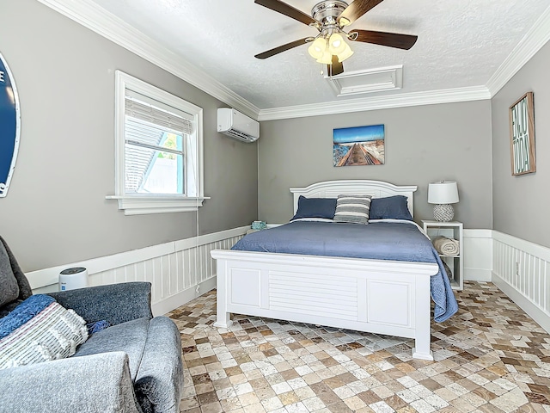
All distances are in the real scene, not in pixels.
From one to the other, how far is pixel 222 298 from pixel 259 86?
2509 mm

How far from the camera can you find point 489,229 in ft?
12.5

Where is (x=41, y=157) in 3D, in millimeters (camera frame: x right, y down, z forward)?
(-1414, -294, 1858)

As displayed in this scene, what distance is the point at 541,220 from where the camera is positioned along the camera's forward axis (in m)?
2.50

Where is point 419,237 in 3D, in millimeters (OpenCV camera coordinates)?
(1167, 246, 2471)

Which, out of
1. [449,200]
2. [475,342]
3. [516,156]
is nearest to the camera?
[475,342]

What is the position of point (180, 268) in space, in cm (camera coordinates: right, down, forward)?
(-95, 63, 310)

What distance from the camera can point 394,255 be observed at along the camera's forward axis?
7.13 ft

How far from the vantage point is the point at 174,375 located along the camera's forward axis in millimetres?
1112

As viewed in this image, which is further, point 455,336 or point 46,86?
point 455,336

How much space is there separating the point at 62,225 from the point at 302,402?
1.80 metres

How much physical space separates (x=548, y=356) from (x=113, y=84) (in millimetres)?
3606

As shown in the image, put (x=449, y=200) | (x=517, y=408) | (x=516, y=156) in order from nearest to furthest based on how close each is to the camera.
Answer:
1. (x=517, y=408)
2. (x=516, y=156)
3. (x=449, y=200)

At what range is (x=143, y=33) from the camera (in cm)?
248

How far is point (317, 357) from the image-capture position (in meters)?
2.05

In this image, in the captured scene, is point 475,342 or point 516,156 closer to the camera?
point 475,342

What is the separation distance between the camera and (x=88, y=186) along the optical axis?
216cm

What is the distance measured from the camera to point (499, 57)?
2967 mm

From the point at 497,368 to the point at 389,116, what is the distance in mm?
3189

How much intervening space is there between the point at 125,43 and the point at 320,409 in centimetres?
285

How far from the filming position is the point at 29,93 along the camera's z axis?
1792 mm

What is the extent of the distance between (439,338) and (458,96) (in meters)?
3.04
